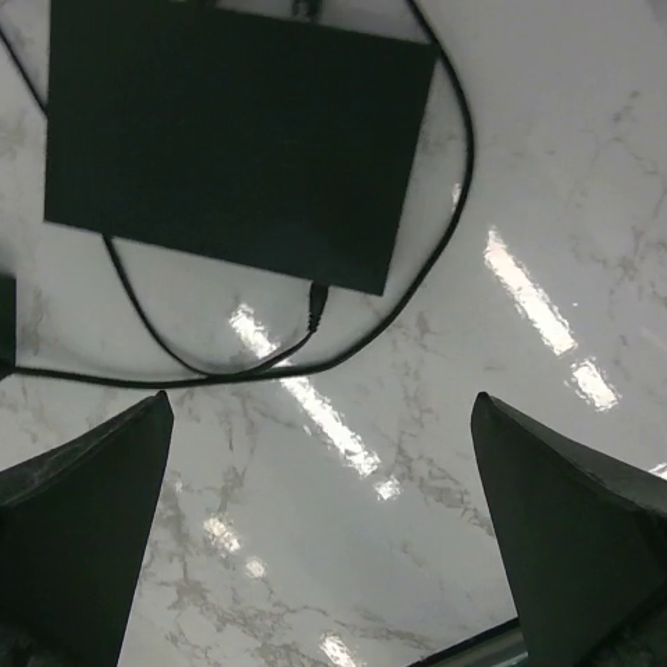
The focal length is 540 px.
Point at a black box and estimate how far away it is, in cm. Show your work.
Position in the image: (227, 135)
Opposite edges: (48, 101), (408, 170)
Span in the image = √((408 - 48)² + (170 - 101)²) = 367 px
Physical span ≈ 15.6 cm
Distance = focal length · physical span / span in the image = 540 · 15.6 / 367 = 23.0 cm
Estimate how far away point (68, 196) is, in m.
0.24
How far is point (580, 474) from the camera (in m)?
0.09
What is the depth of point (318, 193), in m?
0.22
